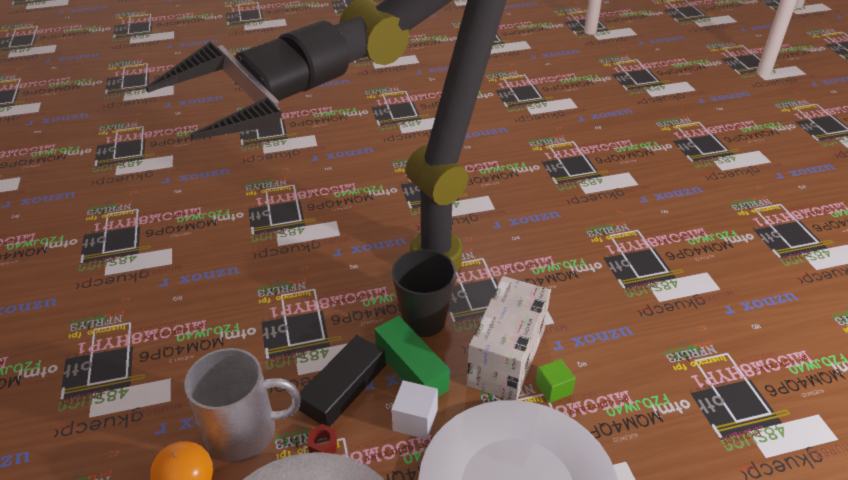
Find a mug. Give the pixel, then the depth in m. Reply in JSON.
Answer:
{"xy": [243, 418], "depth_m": 0.783}

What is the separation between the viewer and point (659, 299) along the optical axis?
1016mm

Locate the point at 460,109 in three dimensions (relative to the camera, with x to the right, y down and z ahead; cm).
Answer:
(4.5, -16.3, 89.6)

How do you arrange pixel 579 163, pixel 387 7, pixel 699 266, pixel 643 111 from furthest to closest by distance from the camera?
1. pixel 643 111
2. pixel 579 163
3. pixel 699 266
4. pixel 387 7

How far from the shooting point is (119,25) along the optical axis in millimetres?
1678

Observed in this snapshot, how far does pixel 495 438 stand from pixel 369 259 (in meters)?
0.35

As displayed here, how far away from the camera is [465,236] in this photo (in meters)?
1.12

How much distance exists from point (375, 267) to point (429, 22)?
826 millimetres

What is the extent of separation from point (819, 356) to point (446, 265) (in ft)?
1.64

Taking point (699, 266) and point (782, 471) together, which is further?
point (699, 266)

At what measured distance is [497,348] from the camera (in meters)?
0.85

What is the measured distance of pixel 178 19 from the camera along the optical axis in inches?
66.94

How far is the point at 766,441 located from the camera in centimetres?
84.5

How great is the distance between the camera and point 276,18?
1.70 m

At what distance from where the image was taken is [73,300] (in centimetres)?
102.2

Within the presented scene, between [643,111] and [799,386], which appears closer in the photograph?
[799,386]

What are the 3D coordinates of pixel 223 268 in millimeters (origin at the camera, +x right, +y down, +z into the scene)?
(-298, 42, 1068)

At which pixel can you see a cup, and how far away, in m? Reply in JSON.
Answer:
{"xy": [424, 279], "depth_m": 0.981}
